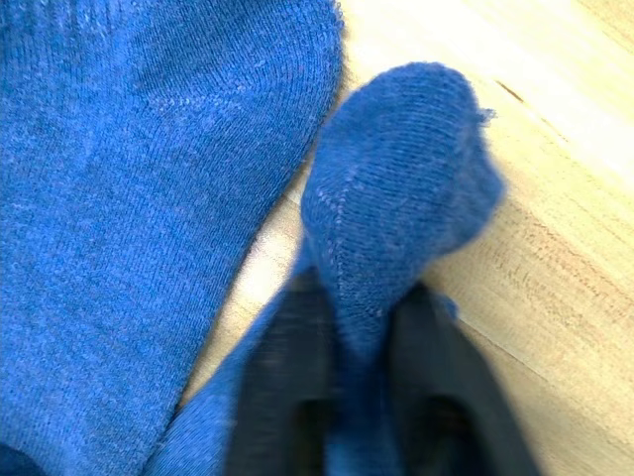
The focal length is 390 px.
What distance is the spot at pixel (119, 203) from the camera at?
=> 9.9 centimetres
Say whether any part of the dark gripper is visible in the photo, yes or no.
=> Yes, it is visible.
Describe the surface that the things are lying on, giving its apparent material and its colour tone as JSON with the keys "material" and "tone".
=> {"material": "wood", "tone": "light"}
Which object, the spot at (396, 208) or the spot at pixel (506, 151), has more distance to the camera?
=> the spot at pixel (506, 151)
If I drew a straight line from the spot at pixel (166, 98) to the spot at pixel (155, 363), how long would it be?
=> 6.9 centimetres
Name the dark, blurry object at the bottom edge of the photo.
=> A gripper's fingers
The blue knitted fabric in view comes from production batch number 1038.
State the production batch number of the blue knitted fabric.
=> The blue knitted fabric comes from production batch number 1038.
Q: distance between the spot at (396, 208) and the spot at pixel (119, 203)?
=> 7.2 centimetres
